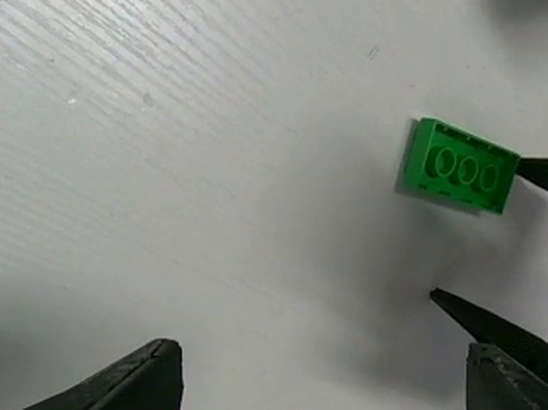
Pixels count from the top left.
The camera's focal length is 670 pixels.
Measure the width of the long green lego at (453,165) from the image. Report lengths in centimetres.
3.1
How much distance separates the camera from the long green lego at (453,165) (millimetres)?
306
